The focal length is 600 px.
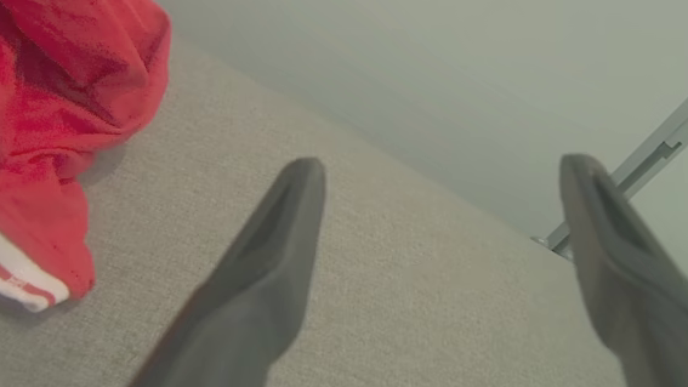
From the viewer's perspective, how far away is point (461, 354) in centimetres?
37.7

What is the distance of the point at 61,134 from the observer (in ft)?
0.907

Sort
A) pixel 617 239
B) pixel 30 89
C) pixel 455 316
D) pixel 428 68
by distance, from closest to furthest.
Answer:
1. pixel 617 239
2. pixel 30 89
3. pixel 455 316
4. pixel 428 68

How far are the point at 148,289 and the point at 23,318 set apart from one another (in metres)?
0.051

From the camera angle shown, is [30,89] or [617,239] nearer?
[617,239]

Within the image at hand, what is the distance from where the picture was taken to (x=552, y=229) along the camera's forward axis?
3.197 feet

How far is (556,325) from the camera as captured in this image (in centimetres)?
47.6

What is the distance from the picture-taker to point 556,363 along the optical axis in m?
0.434

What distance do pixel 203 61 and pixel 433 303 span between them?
256mm

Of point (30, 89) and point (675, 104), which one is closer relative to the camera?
point (30, 89)

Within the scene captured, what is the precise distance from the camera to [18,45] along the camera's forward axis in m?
0.267

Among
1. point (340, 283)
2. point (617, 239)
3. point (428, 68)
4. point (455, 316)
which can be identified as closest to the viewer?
point (617, 239)

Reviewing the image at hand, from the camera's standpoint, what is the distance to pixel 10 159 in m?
0.254

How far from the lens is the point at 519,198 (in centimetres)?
93.8

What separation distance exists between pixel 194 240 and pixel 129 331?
65 mm

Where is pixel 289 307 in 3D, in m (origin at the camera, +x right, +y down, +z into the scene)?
(-0.007, 0.016, 0.088)

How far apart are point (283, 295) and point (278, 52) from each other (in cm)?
76.3

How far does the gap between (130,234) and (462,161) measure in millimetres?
665

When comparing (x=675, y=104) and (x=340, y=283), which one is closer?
(x=340, y=283)

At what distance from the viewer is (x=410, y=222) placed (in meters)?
0.468

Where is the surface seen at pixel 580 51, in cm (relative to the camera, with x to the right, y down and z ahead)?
(33.3, -20.0, 79.2)

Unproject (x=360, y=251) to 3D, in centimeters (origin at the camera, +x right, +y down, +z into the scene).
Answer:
(1.2, 3.8, 39.7)

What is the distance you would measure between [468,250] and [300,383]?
0.763ft
